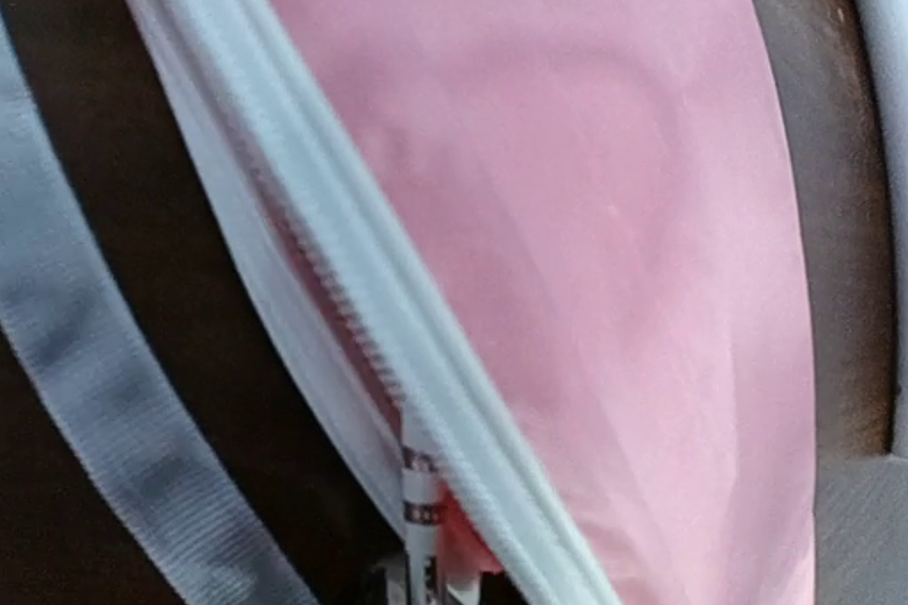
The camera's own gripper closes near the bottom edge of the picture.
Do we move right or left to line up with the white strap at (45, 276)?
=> Pretty sure it's left.
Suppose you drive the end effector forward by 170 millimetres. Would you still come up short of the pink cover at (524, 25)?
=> no
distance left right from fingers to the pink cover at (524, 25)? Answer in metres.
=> Best guess: 0.021 metres right.
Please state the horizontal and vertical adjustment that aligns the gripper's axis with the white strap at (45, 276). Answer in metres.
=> It's 0.059 metres left and 0.057 metres up.
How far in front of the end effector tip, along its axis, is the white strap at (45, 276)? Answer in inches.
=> About 0.3 inches, forward only.
